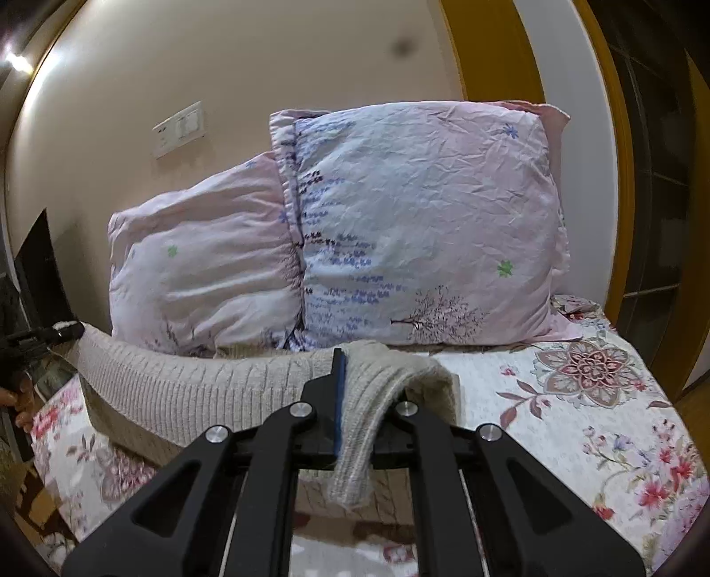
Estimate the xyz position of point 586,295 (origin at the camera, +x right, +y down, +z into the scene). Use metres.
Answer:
(0.511, 0.014, 0.436)

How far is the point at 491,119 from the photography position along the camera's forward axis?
295 mm

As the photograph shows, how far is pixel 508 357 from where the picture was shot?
0.345 m

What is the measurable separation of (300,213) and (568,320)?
49.8cm

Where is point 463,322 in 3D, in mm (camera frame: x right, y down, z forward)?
(152, 45, 355)

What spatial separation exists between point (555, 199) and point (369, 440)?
0.424 meters

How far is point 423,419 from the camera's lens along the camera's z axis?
76mm

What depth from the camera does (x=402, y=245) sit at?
35.0 centimetres

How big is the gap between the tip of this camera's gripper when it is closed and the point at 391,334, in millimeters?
270

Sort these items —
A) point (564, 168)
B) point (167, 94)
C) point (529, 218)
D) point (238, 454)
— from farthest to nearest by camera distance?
point (167, 94) > point (564, 168) > point (529, 218) > point (238, 454)

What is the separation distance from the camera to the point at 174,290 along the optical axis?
39.2 centimetres

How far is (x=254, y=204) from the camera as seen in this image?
39.5 cm

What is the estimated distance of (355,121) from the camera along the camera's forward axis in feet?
1.127

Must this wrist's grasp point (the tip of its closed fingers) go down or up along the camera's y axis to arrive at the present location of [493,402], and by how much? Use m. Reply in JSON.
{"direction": "down", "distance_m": 0.100}

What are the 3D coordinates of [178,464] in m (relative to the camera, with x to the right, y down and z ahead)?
(-0.048, 0.048, 0.051)

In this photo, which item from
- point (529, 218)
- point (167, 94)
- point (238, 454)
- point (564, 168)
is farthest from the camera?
point (167, 94)

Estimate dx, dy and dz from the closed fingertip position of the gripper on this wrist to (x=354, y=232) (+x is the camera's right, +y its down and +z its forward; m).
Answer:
(0.000, -0.115, 0.237)

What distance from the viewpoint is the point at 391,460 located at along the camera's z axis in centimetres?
6.8

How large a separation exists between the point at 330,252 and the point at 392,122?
0.689ft

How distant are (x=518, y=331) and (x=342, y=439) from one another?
1.214ft

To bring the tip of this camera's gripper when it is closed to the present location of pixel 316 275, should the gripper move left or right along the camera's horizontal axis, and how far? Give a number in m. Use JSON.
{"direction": "left", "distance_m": 0.057}

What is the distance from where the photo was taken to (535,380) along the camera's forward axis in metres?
0.290

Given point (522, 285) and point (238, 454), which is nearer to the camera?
point (238, 454)

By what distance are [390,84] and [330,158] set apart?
0.182 meters

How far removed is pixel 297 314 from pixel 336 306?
0.080 metres

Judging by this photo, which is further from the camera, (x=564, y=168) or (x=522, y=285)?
(x=564, y=168)

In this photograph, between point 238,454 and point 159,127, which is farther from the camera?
point 159,127
